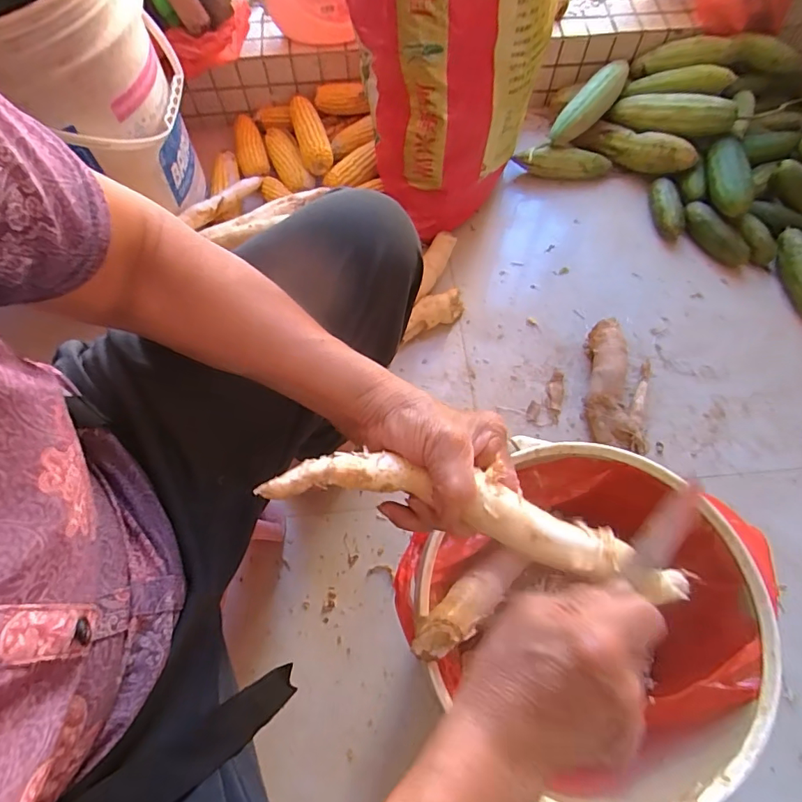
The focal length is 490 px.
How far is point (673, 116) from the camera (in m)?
0.909
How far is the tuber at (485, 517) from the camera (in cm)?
29.2
